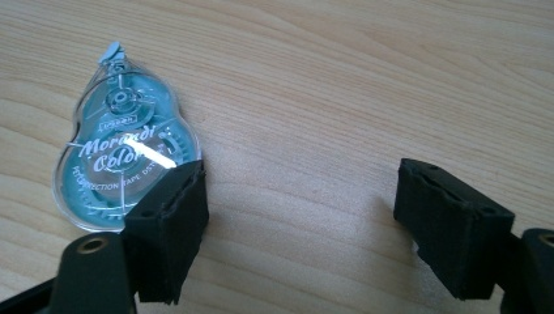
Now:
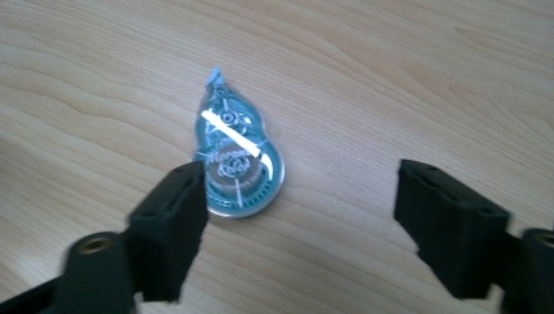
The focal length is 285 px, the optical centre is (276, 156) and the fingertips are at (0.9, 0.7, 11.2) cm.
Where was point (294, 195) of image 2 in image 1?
[222, 195]
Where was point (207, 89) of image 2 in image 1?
[100, 67]
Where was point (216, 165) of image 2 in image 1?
[93, 158]
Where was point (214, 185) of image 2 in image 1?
[85, 185]
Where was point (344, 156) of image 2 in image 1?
[292, 136]
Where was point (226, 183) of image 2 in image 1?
[104, 181]
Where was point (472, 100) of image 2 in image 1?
[452, 57]
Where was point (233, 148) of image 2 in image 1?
[122, 132]
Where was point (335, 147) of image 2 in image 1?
[278, 126]
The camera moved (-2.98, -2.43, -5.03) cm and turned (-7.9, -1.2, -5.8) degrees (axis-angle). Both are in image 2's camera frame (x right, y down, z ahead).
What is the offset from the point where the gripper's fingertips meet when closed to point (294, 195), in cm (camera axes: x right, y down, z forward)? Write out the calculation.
Same point in image 1: (222, 195)
Lens distortion: small
Corrected for the turn = (222, 195) rotated by (7.9, 1.2, 5.8) degrees = (227, 150)
Shift in x = 227 - 294 = -67 px
Pixels from centre = 227 - 276 = -49 px
Depth = (focal length × move right - pixels from centre × move ahead) / shift = (285 × (-2.98) - (-49) × (-5.03)) / (-67) = (-849.3 - 246.47) / (-67) = -1095.77 / (-67) = 16.4 cm
Right of the camera = (x - centre x) × depth / focal length = (294 - 276) × 16.4 / 285 = 1.0 cm
Down from the camera = (y - centre y) × depth / focal length = (195 - 156) × 16.4 / 285 = 2.2 cm
Offset = (right, down, depth) - fingertips = (1.0, 2.2, 16.4) - (0.9, 0.7, 11.2) = (0.1, 1.5, 5.2) cm
Between the fingers? no
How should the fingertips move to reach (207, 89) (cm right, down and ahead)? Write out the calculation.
Same point in image 1: (100, 67)
Lens distortion: small
Corrected for the turn = (100, 67) rotated by (7.9, 1.2, 5.8) degrees = (110, 5)
Shift in x = 110 - 207 = -97 px
Pixels from centre = 110 - 276 = -166 px
Depth = (focal length × move right - pixels from centre × move ahead) / shift = (285 × (-2.98) - (-166) × (-5.03)) / (-97) = (-849.3 - 834.98) / (-97) = -1684.28 / (-97) = 17.4 cm
Right of the camera = (x - centre x) × depth / focal length = (207 - 276) × 17.4 / 285 = -4.2 cm
Down from the camera = (y - centre y) × depth / focal length = (89 - 156) × 17.4 / 285 = -4.1 cm
Offset = (right, down, depth) - fingertips = (-4.2, -4.1, 17.4) - (0.9, 0.7, 11.2) = (-5.1, -4.8, 6.2) cm
Between the fingers? no
